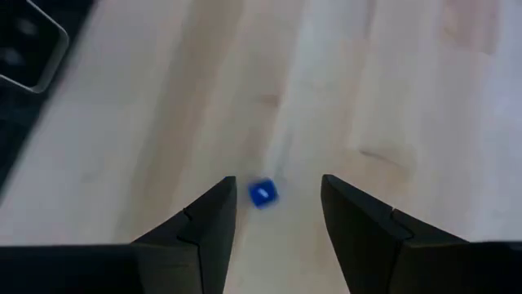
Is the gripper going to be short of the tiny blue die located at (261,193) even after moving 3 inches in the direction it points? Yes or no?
no
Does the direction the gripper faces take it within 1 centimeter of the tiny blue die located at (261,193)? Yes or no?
no
